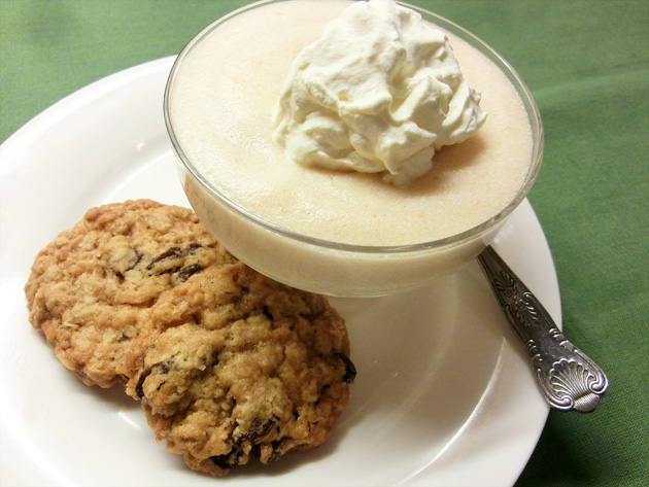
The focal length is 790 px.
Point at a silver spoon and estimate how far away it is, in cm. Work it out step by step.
Position in the image: (546, 343)
Edges: (482, 252), (591, 409)
Apparent size = √((591 − 482)² + (409 − 252)²) = 191 px
True size ≈ 5.3 cm
Distance from the camera = focal length × true size ÷ apparent size = 790 × 5.3 ÷ 191 = 21.9 cm
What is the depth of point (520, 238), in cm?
25.4
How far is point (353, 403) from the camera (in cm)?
22.1
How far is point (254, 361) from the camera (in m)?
0.207
